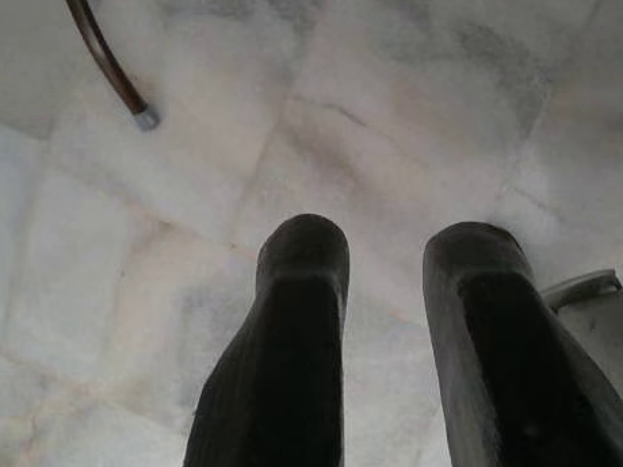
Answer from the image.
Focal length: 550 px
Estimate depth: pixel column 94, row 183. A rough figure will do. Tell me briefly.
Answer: Roughly 68 centimeters from the viewpoint.
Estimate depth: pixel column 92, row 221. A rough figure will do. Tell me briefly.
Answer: Roughly 69 centimeters from the viewpoint.
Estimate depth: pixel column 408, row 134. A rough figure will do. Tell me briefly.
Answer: Roughly 61 centimeters from the viewpoint.
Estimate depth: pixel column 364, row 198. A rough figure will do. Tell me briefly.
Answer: Roughly 62 centimeters from the viewpoint.
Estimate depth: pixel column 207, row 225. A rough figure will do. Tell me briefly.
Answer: Roughly 66 centimeters from the viewpoint.
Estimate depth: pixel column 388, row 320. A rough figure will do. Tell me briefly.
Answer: Roughly 63 centimeters from the viewpoint.
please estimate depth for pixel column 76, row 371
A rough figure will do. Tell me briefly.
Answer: About 71 centimeters.
